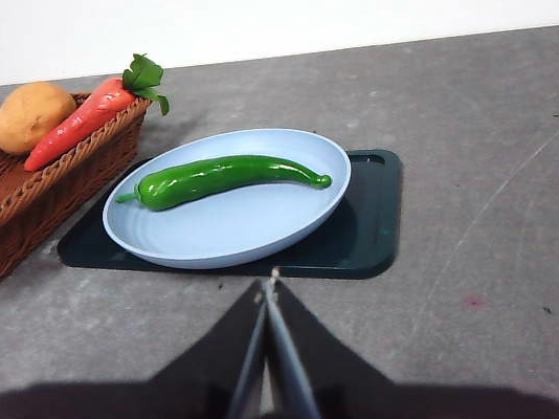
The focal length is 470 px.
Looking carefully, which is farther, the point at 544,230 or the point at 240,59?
the point at 240,59

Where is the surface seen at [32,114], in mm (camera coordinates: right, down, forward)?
(-254, -98, 480)

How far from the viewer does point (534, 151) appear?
0.39 m

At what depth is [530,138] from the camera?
1.344ft

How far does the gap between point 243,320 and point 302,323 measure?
0.01 metres

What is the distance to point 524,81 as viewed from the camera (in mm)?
505

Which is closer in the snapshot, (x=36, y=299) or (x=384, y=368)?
(x=384, y=368)

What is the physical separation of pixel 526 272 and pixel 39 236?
14.15 inches

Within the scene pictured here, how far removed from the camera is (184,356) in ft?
0.29

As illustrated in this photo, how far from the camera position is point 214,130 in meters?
0.54

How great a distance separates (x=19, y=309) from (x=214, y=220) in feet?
0.50

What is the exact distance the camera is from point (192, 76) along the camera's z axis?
725 mm

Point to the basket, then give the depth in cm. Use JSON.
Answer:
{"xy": [8, 214], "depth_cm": 33.0}

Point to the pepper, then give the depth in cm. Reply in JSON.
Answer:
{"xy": [222, 177], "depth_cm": 39.8}

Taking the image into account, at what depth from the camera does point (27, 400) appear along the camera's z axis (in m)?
0.05

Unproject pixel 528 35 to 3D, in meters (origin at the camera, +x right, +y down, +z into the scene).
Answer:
(0.322, -0.226, 0.619)

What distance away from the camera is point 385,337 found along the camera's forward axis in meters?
0.27

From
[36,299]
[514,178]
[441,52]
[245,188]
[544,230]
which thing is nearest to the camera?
[544,230]

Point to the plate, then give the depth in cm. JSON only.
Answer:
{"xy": [228, 227], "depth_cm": 36.7}

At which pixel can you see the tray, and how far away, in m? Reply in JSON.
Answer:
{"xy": [369, 235], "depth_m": 0.333}

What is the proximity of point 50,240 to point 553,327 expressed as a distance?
0.37 meters
